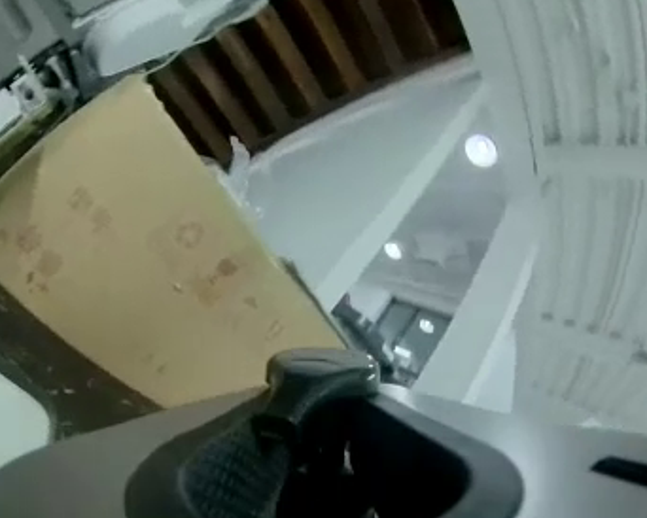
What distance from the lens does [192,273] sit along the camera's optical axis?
320 mm

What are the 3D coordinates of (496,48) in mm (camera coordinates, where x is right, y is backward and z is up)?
(856, -1076, 1026)

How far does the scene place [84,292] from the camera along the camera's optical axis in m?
0.258

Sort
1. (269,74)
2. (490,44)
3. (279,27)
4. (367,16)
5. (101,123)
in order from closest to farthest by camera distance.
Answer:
(101,123) → (490,44) → (367,16) → (279,27) → (269,74)

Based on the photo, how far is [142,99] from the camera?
0.251 metres

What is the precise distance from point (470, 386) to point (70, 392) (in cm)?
135.2

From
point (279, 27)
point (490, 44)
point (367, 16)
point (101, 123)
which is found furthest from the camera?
point (279, 27)

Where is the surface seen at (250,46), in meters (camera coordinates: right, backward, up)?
(-0.447, -1.485, 1.324)

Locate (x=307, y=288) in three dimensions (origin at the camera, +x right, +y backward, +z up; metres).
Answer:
(-0.023, -0.410, -0.042)

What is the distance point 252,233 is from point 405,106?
1.530 meters

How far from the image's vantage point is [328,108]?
167.3 centimetres

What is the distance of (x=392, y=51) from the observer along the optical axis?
4.549 ft

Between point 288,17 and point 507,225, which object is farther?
point 507,225

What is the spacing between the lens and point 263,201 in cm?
145.4

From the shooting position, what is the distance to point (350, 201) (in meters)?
1.002

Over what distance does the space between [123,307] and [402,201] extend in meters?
0.842

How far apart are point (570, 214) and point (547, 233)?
0.873ft

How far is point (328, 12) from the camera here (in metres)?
1.309

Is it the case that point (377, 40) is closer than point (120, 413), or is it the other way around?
point (120, 413)

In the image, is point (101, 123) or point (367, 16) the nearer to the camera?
point (101, 123)

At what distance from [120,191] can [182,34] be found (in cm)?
72.0

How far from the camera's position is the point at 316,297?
1.388ft

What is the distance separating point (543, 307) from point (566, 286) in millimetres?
408
